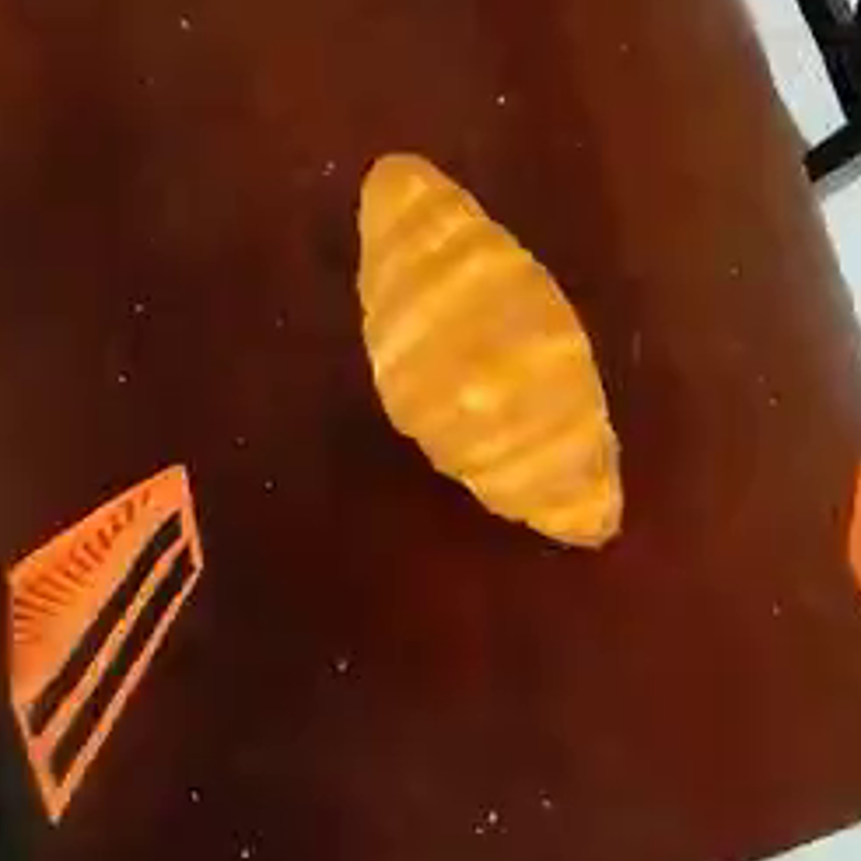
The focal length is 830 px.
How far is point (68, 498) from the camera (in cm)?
27.4
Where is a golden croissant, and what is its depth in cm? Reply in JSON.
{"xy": [477, 344], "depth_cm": 25.4}
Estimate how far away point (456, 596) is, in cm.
28.1
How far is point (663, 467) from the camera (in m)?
0.296
